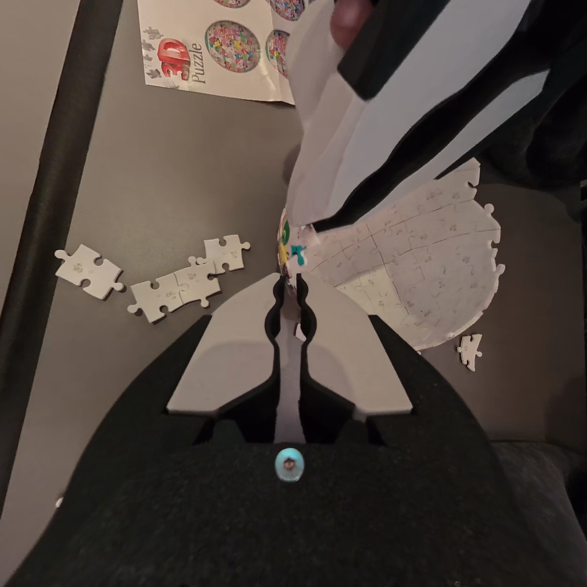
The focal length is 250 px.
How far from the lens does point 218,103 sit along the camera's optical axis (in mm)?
203

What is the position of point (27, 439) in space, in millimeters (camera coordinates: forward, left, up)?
(149, 161, -88)

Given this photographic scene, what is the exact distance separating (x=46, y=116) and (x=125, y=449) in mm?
228

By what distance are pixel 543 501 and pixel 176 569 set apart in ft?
0.964

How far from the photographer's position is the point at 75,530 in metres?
0.044

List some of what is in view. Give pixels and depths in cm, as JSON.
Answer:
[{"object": "shell", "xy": [445, 286], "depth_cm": 17.4}, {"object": "grey table", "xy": [190, 178], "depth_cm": 19.1}, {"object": "half-built puzzle ball", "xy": [413, 270], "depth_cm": 19.9}, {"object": "printed instruction sheet", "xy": [222, 47], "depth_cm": 20.7}, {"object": "joined group", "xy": [174, 295], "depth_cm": 17.8}]

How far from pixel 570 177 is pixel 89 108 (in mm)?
507

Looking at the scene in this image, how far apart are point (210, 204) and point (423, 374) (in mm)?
186

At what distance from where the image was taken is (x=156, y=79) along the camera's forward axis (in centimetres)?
18.9

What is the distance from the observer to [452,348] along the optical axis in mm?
259

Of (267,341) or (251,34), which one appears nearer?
(267,341)

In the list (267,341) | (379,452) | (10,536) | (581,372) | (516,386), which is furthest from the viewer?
(581,372)

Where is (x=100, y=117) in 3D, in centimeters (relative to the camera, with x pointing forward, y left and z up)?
(17.5, 13.7, 12.5)

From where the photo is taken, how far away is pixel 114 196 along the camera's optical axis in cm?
17.4

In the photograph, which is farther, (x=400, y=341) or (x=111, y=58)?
(x=111, y=58)

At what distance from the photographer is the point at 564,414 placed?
30.6 centimetres

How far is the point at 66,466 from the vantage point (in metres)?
0.153

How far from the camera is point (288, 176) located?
8.53 inches
